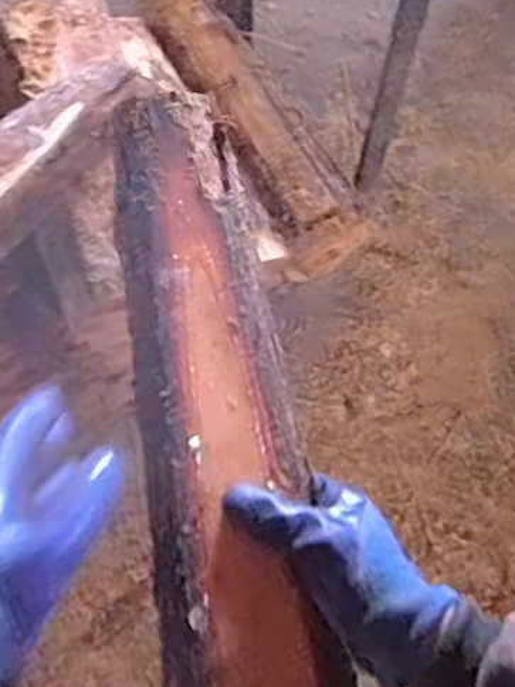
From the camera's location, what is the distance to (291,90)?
1.719m

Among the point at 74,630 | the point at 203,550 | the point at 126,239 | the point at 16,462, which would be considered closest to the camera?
the point at 16,462

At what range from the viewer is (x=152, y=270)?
578 mm

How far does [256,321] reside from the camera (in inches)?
22.82

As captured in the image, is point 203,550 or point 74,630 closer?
point 203,550

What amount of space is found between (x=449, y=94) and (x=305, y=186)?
2.493ft

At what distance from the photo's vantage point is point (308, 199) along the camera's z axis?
1139 mm

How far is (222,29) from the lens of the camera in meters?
1.253

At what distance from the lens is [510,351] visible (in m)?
1.574

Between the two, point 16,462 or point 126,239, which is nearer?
point 16,462

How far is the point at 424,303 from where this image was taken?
1564mm

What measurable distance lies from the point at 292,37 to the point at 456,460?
975 mm

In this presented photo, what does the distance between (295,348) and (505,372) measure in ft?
1.290

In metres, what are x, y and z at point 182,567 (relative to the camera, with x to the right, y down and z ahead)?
(-0.047, 0.132, 0.514)

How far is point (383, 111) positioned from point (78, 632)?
3.061 feet

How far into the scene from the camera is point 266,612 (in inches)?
20.37

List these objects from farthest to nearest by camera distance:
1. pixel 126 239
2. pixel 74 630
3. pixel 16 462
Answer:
pixel 74 630 > pixel 126 239 > pixel 16 462

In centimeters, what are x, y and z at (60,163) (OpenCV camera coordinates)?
(-22.8, -20.6, 88.5)

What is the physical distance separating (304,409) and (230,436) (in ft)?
3.079

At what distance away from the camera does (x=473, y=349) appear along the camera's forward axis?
5.103 feet

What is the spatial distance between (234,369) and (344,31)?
1464 mm

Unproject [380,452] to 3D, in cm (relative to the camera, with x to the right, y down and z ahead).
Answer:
(21.2, 18.1, 147.8)
